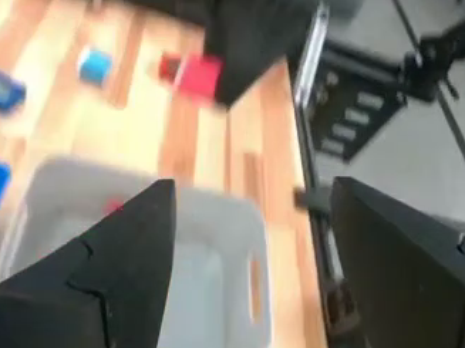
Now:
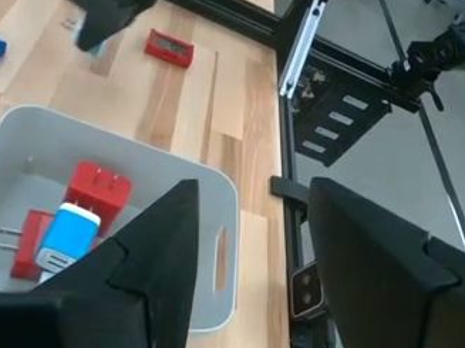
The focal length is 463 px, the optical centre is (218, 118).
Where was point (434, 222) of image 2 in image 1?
[461, 206]
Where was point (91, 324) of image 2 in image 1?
on the gripper
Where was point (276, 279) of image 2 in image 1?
[309, 297]
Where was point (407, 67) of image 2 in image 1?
[419, 61]
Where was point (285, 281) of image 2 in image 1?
[318, 299]
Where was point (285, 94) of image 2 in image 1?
[300, 101]
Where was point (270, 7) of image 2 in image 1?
hidden
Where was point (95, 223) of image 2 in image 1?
hidden
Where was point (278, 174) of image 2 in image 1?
[300, 185]
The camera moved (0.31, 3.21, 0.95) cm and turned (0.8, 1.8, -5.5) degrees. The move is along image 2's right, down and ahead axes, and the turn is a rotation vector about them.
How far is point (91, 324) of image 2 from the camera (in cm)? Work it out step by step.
Match in image 1: it moves with the camera, so can't triangulate
Estimated depth ≈ 4.0 cm
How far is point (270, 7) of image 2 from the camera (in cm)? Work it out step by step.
Match in image 1: hidden, so can't triangulate
Estimated depth ≈ 82.7 cm
